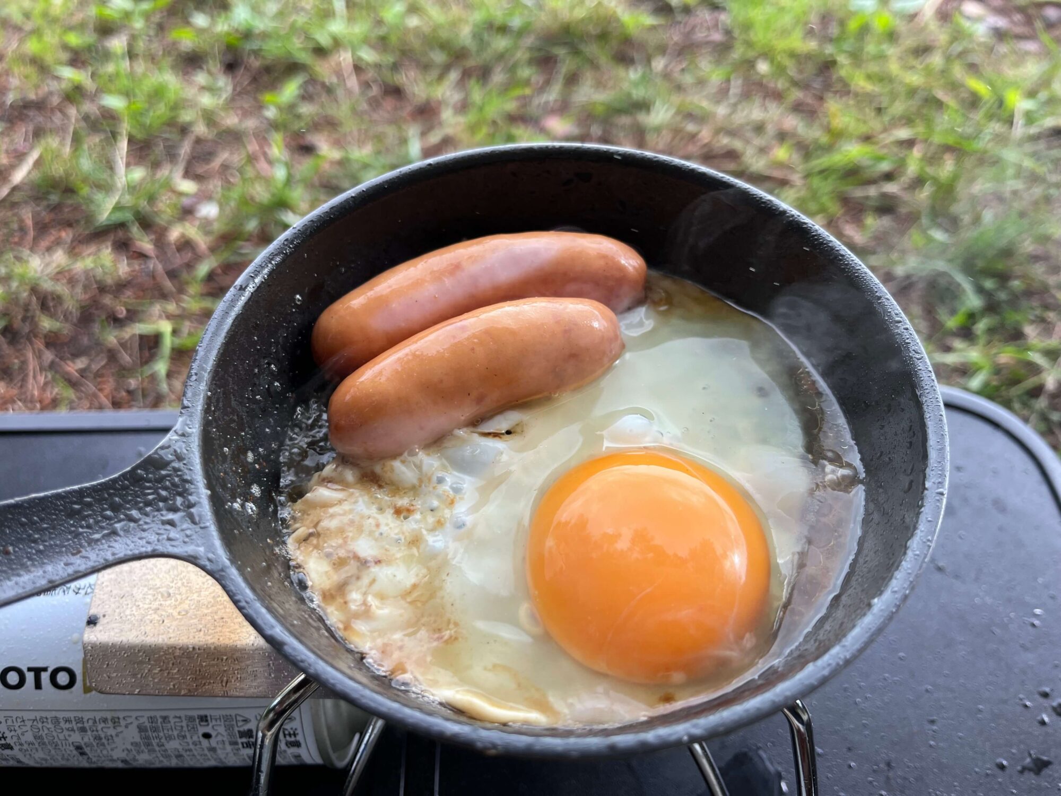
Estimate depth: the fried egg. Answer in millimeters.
161 mm
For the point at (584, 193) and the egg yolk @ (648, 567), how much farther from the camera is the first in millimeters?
26 mm
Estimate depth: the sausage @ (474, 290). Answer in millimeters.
176 mm
